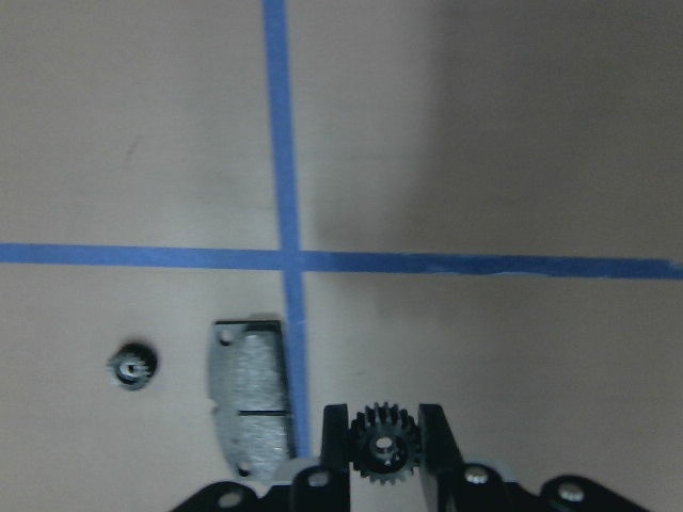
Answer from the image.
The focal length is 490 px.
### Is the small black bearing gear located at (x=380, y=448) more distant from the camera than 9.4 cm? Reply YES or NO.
YES

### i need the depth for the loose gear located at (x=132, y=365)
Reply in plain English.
Roughly 24.8 cm from the viewpoint.

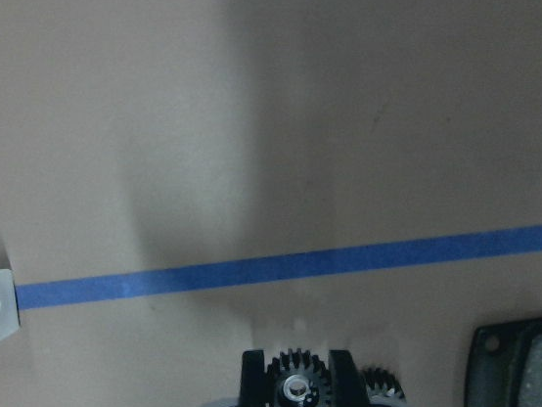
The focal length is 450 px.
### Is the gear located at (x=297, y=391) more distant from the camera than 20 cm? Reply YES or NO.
NO

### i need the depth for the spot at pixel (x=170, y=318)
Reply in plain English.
Roughly 17.3 cm from the viewpoint.

